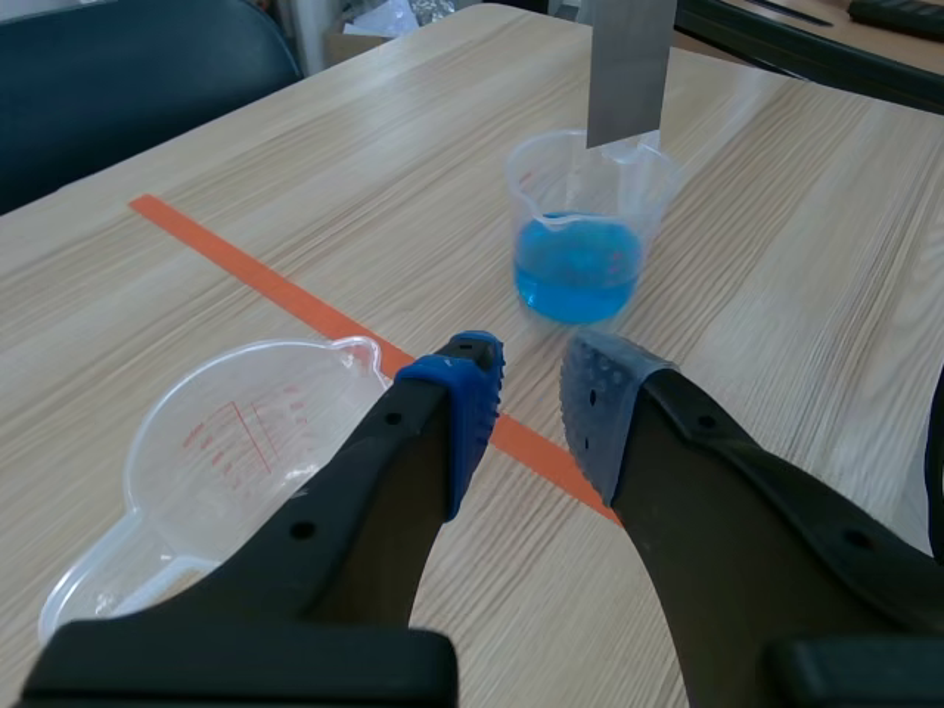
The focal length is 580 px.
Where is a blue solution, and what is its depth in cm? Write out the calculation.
Pixel: (578, 269)
Edge pixels: (515, 271), (639, 271)
Size in the image = 639 − 515 = 124 px
Actual size ≈ 7.1 cm
Distance from the camera = focal length × actual size / size in the image = 580 × 7.1 / 124 = 33.2 cm
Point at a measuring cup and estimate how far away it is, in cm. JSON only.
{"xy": [241, 434], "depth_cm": 23.5}
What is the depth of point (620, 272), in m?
0.328
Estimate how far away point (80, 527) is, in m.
0.270
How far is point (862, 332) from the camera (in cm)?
35.7
